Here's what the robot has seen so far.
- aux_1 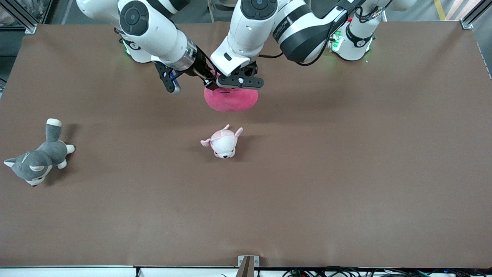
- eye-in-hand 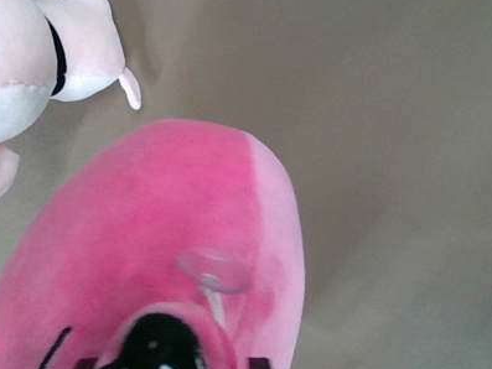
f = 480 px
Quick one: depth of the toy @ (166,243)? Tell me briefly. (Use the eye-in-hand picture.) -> The camera depth at the toy @ (166,243) is 0.173 m.
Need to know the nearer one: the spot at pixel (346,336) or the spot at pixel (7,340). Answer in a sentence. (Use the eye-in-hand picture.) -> The nearer to the camera, of the spot at pixel (346,336) and the spot at pixel (7,340), is the spot at pixel (7,340).
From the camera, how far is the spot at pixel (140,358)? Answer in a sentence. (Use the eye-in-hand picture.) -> From the lens, the spot at pixel (140,358) is about 0.134 m away.
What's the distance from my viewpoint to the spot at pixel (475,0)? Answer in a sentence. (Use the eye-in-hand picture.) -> The z-distance from the camera to the spot at pixel (475,0) is 0.439 m.
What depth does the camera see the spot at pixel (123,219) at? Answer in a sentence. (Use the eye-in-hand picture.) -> Measured from the camera, the spot at pixel (123,219) is 0.178 m away.
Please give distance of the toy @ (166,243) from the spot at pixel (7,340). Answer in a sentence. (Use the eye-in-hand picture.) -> The toy @ (166,243) and the spot at pixel (7,340) are 0.067 m apart.
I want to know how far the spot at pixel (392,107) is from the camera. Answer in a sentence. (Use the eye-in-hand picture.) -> Along the camera's viewing axis, the spot at pixel (392,107) is 0.475 m out.
